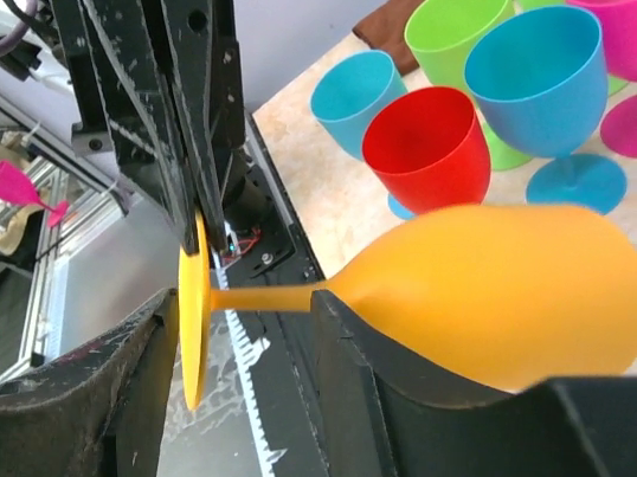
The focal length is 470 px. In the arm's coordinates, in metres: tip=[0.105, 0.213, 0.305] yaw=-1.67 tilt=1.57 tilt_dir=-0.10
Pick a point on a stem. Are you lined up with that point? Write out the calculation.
Stem: at (270, 292)
Going straight down, the gripper lands at: (489, 470)
Offset right in the picture ~ -0.006 m
Offset up in the picture ~ 0.013 m
Picture right, in the arm's axes = (cos(yaw), sin(yaw)) = (cos(-1.67), sin(-1.67)) = (-0.099, -0.995)
Picture up, in the arm's axes = (-sin(yaw), cos(yaw)) = (0.995, -0.099)
Move = offset right * picture right + offset up * picture up = -0.006 * (-0.099, -0.995) + 0.013 * (0.995, -0.099) = (0.014, 0.005) m
Goal = tip + move = (0.105, 0.213) + (0.014, 0.005) = (0.119, 0.218) m
Distance to move = sqrt(0.014**2 + 0.005**2) = 0.015 m
Lined up (within 0.02 m)? 0.015 < 0.02, so yes
